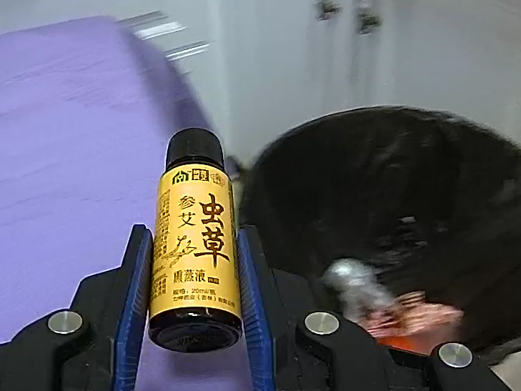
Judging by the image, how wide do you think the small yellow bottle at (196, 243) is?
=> 0.9 in
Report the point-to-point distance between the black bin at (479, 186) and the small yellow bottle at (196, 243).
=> 14.3 in
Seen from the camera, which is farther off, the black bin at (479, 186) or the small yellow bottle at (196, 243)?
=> the black bin
